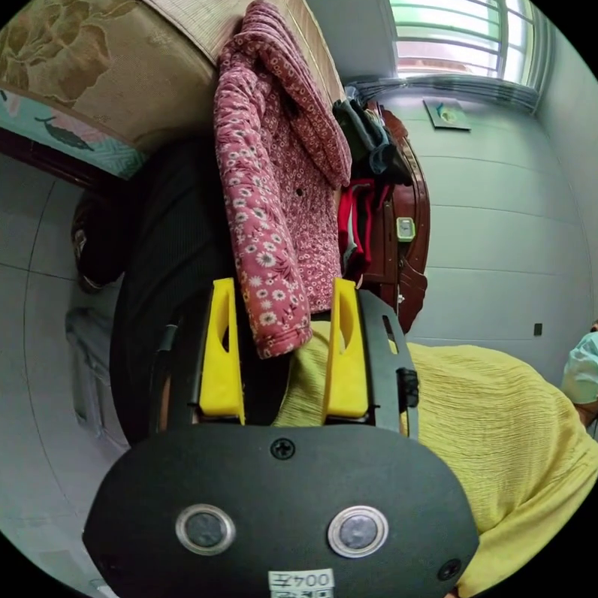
How far off is point (406, 133) from whoever took this picture, in inches? A rough figure will do.
Answer: 66
Camera distance of point (387, 157), in inches? A rough figure will do.
Answer: 40
Tell me if point (315, 214) is farther away than point (388, 260).
Answer: no
